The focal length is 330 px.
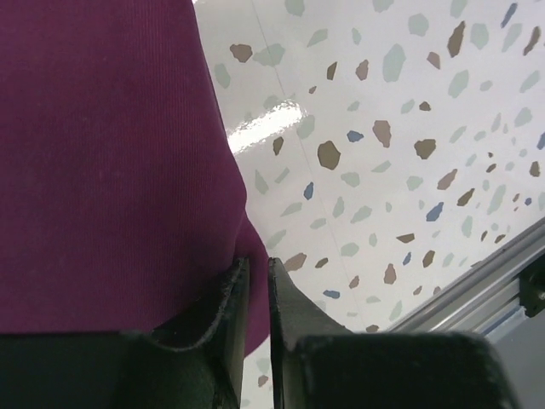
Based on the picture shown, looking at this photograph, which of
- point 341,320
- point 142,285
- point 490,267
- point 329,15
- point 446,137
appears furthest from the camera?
point 490,267

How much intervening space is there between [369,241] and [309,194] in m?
0.067

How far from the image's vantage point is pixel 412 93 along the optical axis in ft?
0.688

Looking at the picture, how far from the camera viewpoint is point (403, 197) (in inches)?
9.40

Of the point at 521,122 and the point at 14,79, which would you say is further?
the point at 521,122

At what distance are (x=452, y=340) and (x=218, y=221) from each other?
0.409 ft

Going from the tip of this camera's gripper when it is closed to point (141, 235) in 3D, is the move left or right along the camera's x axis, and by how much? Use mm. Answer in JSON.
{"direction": "left", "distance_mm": 51}

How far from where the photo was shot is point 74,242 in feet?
0.458

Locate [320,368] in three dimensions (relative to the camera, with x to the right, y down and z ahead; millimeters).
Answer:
(4, 15, 32)

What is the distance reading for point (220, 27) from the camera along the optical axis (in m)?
0.154

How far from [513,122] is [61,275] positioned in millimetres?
316

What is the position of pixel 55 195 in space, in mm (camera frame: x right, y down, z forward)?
(-91, -5, 134)

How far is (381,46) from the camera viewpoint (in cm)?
19.0

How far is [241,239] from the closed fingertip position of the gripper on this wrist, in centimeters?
1.8

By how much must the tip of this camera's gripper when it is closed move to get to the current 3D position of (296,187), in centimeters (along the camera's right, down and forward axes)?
(1.9, -3.6, 5.3)

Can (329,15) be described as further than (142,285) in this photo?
Yes

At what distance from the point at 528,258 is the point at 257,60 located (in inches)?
13.49

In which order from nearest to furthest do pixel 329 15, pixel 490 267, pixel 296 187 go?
pixel 329 15 < pixel 296 187 < pixel 490 267

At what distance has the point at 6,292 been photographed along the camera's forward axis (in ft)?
0.459

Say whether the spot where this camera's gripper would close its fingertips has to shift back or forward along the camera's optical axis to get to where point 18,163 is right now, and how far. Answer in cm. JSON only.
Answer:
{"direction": "back", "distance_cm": 2.0}

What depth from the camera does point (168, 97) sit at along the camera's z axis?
0.133 metres

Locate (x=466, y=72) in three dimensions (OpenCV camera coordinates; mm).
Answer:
(126, -90, 221)

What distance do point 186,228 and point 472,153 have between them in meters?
0.222

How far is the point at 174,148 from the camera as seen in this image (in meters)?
0.137

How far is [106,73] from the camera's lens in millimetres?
126

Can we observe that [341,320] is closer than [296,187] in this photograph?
No

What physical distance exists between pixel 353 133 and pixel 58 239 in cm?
16.4
